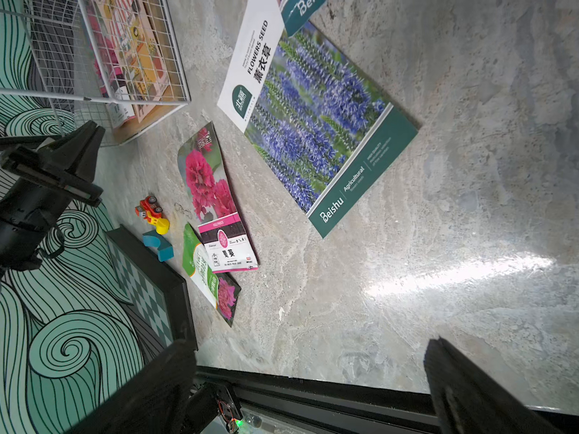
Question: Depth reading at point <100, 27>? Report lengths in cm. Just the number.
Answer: 37.8

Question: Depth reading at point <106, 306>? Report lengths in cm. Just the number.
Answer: 72.8

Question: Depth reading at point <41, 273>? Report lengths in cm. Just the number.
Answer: 67.5

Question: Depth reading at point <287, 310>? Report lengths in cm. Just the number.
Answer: 29.2

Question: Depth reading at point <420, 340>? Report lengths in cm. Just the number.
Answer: 18.8

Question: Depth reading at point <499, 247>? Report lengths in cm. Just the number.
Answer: 13.7

